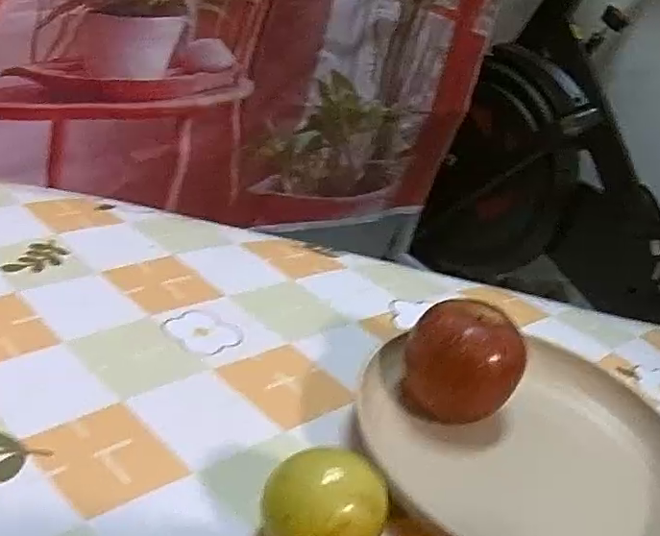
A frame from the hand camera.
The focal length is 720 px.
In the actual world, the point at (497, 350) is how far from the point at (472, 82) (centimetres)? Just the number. 106.5
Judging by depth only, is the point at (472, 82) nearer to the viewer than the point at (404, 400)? no
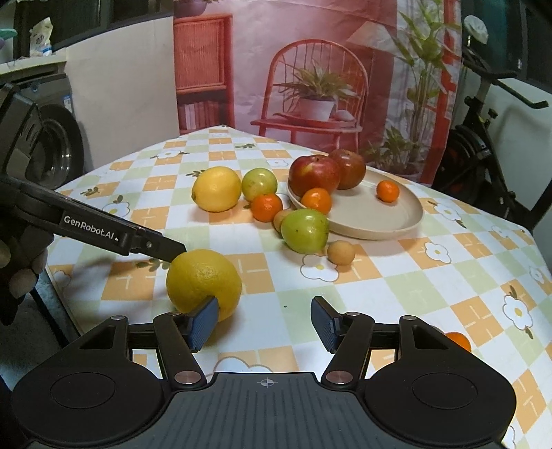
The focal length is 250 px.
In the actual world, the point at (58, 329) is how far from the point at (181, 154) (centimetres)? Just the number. 42.4
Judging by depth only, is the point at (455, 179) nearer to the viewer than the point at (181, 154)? no
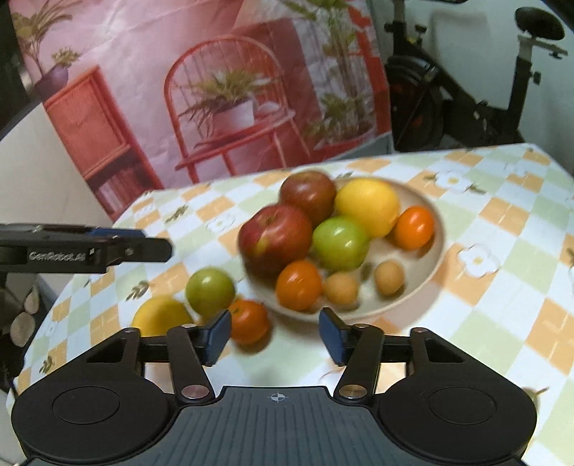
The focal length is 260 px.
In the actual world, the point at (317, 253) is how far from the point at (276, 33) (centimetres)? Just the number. 86.4
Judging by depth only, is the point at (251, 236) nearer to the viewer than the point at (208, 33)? yes
